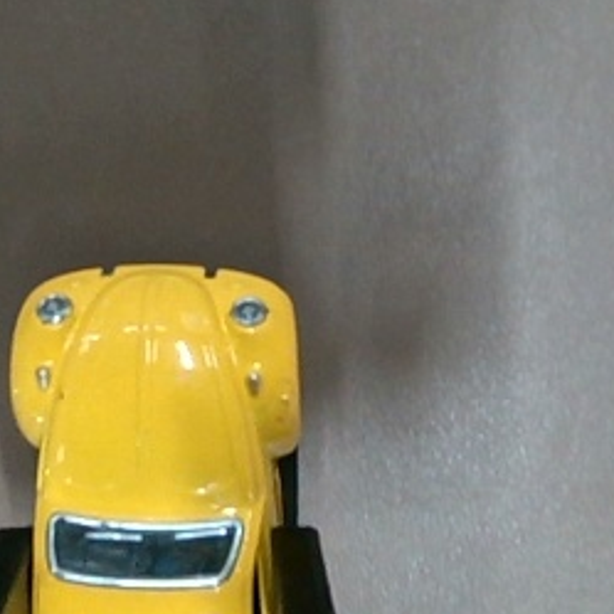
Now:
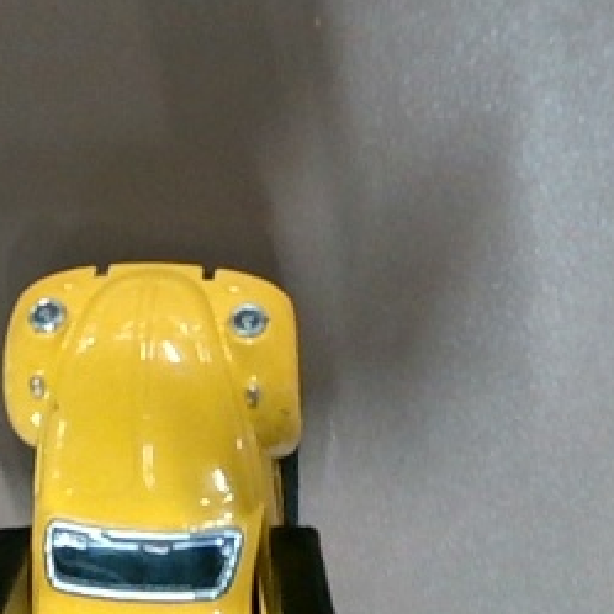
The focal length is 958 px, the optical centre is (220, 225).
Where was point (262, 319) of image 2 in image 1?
moved
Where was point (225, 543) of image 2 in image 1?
moved
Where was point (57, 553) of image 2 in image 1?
moved
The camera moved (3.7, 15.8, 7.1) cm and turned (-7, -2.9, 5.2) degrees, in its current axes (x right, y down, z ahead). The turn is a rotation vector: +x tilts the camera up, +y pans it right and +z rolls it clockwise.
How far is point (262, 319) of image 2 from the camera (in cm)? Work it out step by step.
In image 1: it moved, so can't triangulate
Depth: about 14.3 cm
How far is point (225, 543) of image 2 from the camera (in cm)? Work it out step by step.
In image 1: it moved, so can't triangulate
Depth: about 13.4 cm
